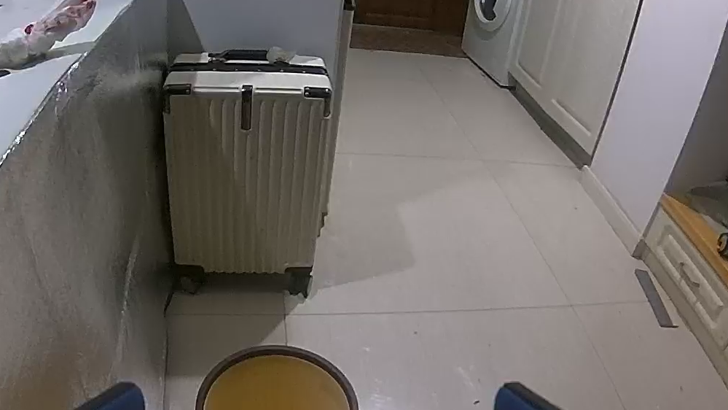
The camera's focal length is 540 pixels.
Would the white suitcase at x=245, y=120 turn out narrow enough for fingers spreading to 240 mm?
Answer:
no
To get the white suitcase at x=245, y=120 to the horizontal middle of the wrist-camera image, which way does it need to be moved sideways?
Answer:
right
